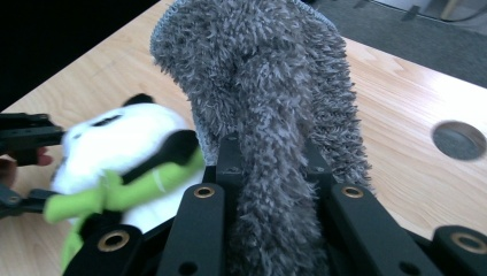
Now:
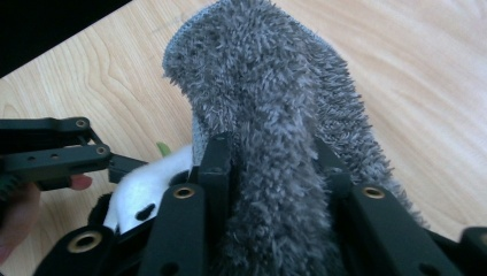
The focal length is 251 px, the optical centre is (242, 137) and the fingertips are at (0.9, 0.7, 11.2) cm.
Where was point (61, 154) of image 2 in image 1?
[32, 130]
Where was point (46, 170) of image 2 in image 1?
[23, 140]
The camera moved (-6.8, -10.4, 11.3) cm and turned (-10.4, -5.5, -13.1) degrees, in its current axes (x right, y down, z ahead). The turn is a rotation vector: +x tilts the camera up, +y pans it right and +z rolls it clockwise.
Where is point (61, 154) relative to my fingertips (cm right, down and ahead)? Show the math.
Match in image 1: (32, 130)
Lens distortion: small
Without the rotation = (32, 130) rotated by (10.4, 5.5, 13.1) degrees = (75, 42)
Parallax in y = 42 - 154 = -112 px
Pixels from centre = 42 - 137 = -95 px
Depth = (focal length · move down - pixels from centre · move ahead) / parallax = (251 · (-10.4) - (-95) · 11.3) / (-112) = (-2610.4 - (-1073.5)) / (-112) = -1536.9 / (-112) = 13.7 cm
Right of the camera ≈ -10.0 cm
Down from the camera ≈ 0.9 cm
From the fingertips = (right, down, depth) - fingertips = (-10.0, 0.9, 13.7) - (0.9, 0.7, 11.2) = (-10.9, 0.2, 2.5) cm
Is that point where the fingertips would close? no
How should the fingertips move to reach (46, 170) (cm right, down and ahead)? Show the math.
Match in image 1: (23, 140)
Lens distortion: small
Without the rotation = (23, 140) rotated by (10.4, 5.5, 13.1) degrees = (66, 51)
Parallax in y = 51 - 170 = -119 px
Pixels from centre = 51 - 137 = -86 px
Depth = (focal length · move down - pixels from centre · move ahead) / parallax = (251 · (-10.4) - (-86) · 11.3) / (-119) = (-2610.4 - (-971.8)) / (-119) = -1638.6 / (-119) = 13.8 cm
Right of the camera = (x - centre x) · depth / focal length = (46 - 242) · 13.8 / 251 = -10.8 cm
Down from the camera = (y - centre y) · depth / focal length = (170 - 137) · 13.8 / 251 = 1.8 cm
From the fingertips = (right, down, depth) - fingertips = (-10.8, 1.8, 13.8) - (0.9, 0.7, 11.2) = (-11.7, 1.1, 2.6) cm
Is that point where the fingertips would close? no
